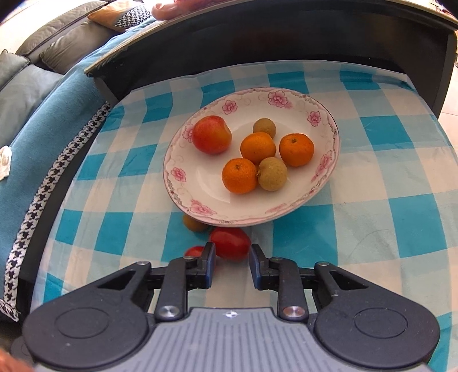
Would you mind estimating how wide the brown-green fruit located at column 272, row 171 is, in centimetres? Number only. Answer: 3
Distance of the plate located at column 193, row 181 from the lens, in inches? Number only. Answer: 9
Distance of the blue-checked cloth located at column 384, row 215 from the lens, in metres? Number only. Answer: 0.15
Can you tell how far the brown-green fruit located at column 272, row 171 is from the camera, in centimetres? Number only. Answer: 18
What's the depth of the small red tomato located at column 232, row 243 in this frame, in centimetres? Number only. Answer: 16
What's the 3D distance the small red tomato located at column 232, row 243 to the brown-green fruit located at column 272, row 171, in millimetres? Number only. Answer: 70
